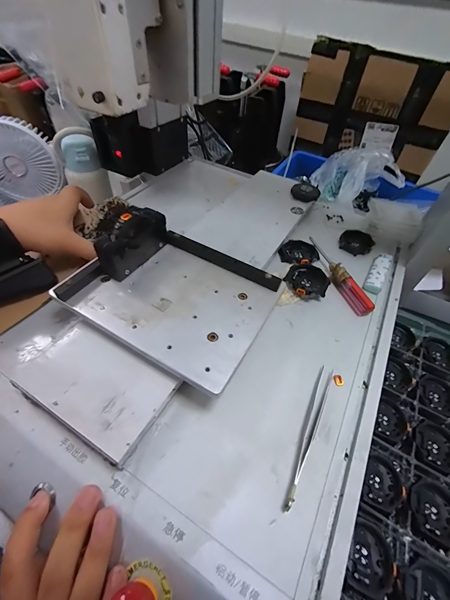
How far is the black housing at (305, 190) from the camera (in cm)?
46.5
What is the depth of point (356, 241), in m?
0.419
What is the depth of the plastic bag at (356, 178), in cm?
69.3
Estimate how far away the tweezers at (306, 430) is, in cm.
24.0
